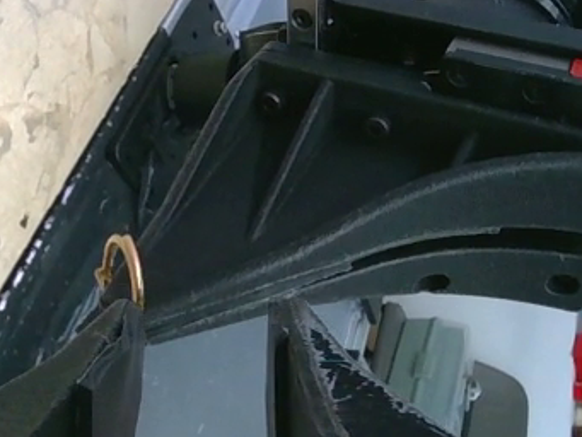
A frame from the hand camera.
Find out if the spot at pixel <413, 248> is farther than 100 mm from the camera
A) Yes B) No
A)
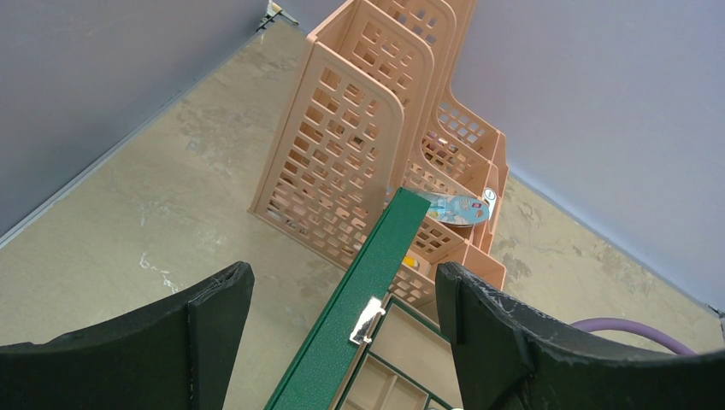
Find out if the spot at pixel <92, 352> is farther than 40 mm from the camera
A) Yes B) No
A)
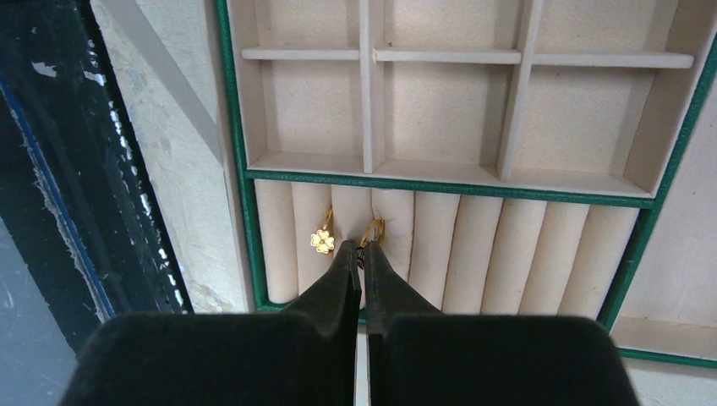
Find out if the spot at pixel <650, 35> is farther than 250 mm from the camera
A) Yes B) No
B)
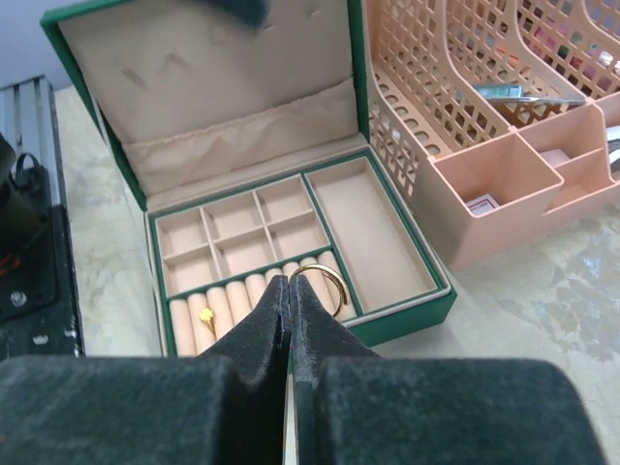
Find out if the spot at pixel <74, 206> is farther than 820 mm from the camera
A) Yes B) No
B)
